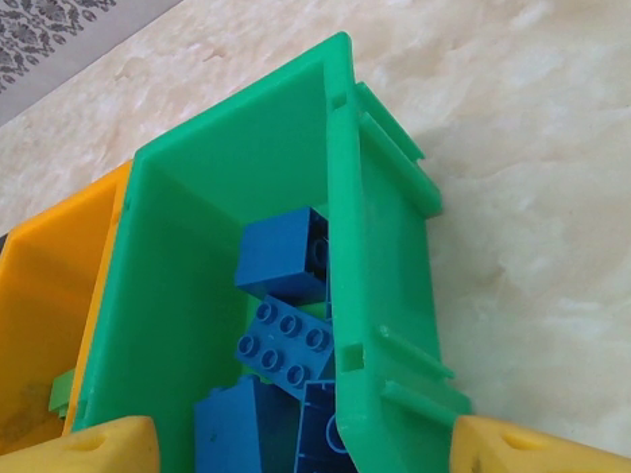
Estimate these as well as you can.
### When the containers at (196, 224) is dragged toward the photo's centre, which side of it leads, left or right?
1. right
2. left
1

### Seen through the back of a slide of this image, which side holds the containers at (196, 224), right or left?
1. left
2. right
2

